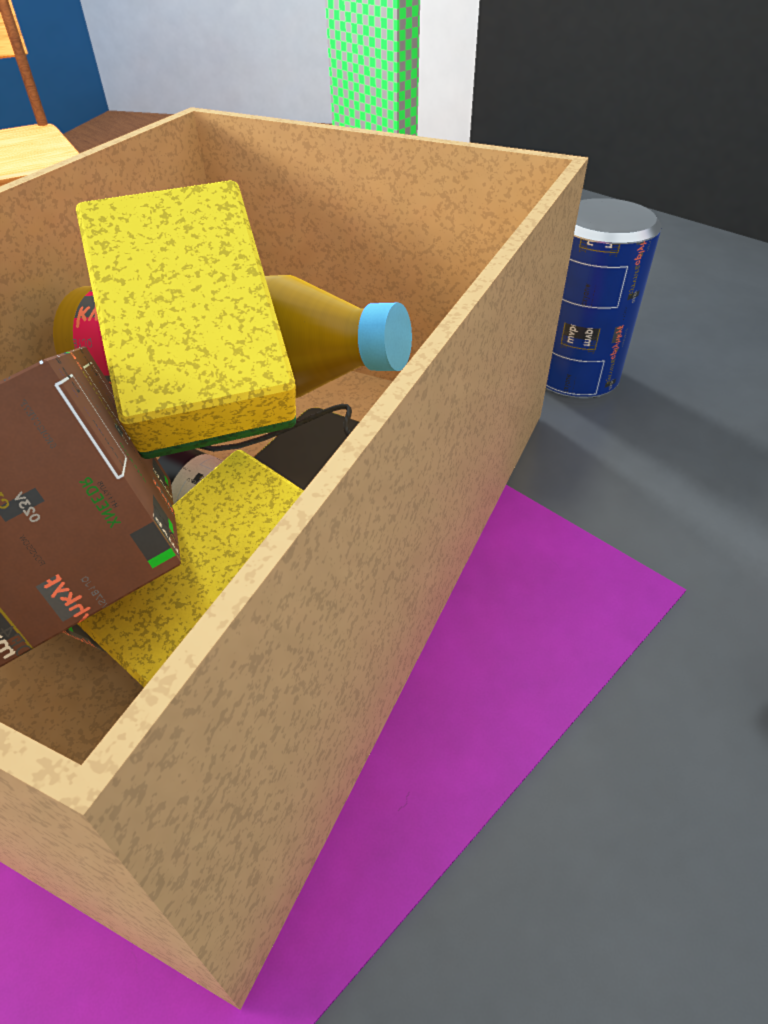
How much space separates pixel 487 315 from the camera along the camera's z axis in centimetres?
26.7

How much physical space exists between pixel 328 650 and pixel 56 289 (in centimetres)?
29.2

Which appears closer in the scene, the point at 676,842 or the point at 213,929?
the point at 213,929

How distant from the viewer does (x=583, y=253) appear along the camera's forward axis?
16.71 inches

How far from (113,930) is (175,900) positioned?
120 mm

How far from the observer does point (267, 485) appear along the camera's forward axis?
10.96 inches

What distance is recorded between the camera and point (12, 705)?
0.319m

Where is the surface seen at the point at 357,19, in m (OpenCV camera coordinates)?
(-0.073, -1.357, 1.863)

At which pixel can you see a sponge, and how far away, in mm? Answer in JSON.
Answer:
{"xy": [186, 318], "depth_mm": 252}

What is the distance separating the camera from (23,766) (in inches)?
4.87

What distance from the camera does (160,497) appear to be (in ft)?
0.843

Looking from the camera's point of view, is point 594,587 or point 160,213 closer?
point 160,213

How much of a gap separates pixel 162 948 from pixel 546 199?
1.108ft

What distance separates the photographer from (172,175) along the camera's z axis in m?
0.436

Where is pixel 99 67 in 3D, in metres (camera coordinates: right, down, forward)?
(-1.512, -2.362, 3.593)

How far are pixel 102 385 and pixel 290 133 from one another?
23.5 centimetres

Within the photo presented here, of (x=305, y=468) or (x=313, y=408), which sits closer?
(x=305, y=468)

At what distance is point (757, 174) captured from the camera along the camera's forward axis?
666mm
